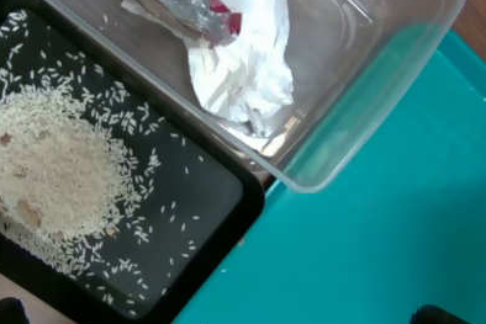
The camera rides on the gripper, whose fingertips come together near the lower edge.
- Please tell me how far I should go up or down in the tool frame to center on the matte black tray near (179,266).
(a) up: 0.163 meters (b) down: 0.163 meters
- (b)
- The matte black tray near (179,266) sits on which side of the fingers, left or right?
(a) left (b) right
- (a)
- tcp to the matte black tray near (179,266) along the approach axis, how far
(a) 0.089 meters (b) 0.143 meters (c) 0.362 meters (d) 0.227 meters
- (d)
